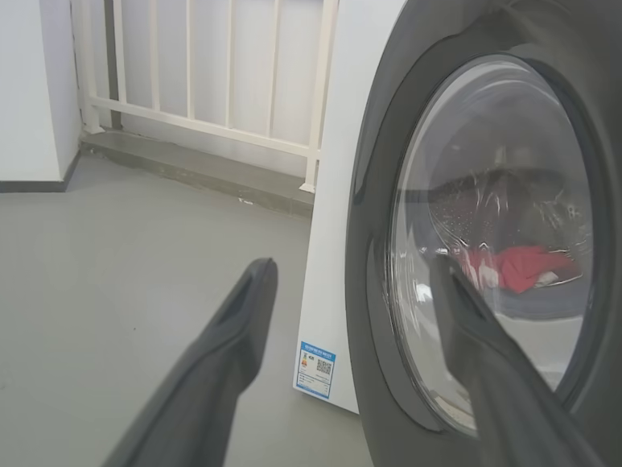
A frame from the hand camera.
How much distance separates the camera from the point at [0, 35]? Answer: The camera is 1153 millimeters from the point at [0, 35].
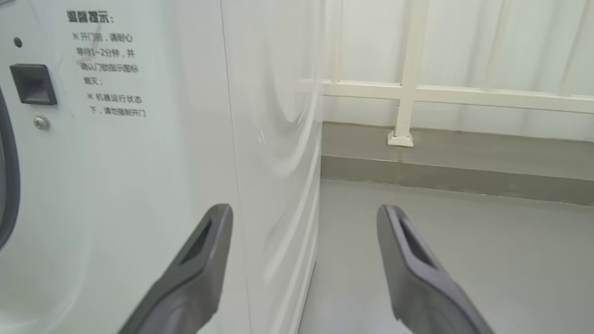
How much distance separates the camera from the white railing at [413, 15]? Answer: The camera is 860 millimeters from the white railing at [413, 15].
